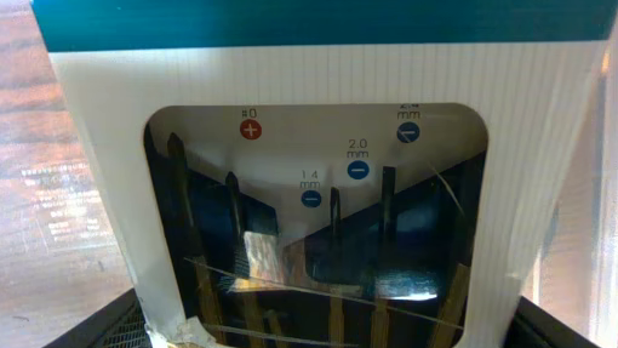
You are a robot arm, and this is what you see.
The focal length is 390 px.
(1) How much more depth does point <59, 167> have than point <278, 291>? Tell me briefly.
Solution: Something like 9.7 cm.
(2) What's the distance to point <514, 247> from the camera position? Tell me briefly.
Solution: The camera is 6.2 cm from point <514, 247>.
(3) What's the depth to point <559, 257>? Tell me briefly.
Solution: Maybe 18.5 cm.
(4) Say whether point <508, 319> is located less than 11 cm from the camera that shot this.
Solution: Yes
(5) From the camera, how far is point <232, 281>? Tell me briefly.
Solution: It's 7.4 cm away.
(6) Estimate depth: point <172, 137>. Tell me briefly.
Solution: Close to 6.4 cm.
(7) How far is point <559, 257> to point <508, 319>? Tell me briefly.
Solution: Estimated: 14.2 cm.
